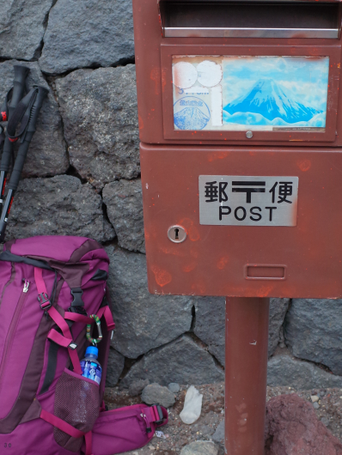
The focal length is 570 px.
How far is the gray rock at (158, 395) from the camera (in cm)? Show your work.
Endpoints: (141, 392), (175, 399)
Real size ≈ 16.1 cm
Size in the image = √((175 - 141)² + (399 - 392)²) = 35 px
Distance from the camera = focal length × real size / size in the image = 570 × 16.1 / 35 = 262.2 cm
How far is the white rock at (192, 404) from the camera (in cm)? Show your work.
Endpoints: (194, 386), (183, 422)
Real size ≈ 17.2 cm
Size in the image = √((194 - 183)² + (422 - 386)²) = 38 px
Distance from the camera = focal length × real size / size in the image = 570 × 17.2 / 38 = 258.0 cm
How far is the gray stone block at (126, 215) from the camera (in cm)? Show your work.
Endpoints: (123, 179), (127, 249)
Real size ≈ 31.1 cm
Size in the image = √((127 - 123)² + (249 - 179)²) = 70 px
Distance from the camera = focal length × real size / size in the image = 570 × 31.1 / 70 = 253.2 cm
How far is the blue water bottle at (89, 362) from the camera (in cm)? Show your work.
Endpoints: (93, 345), (98, 384)
Real size ≈ 16.4 cm
Size in the image = √((98 - 93)² + (384 - 345)²) = 39 px
Distance from the camera = focal length × real size / size in the image = 570 × 16.4 / 39 = 239.7 cm
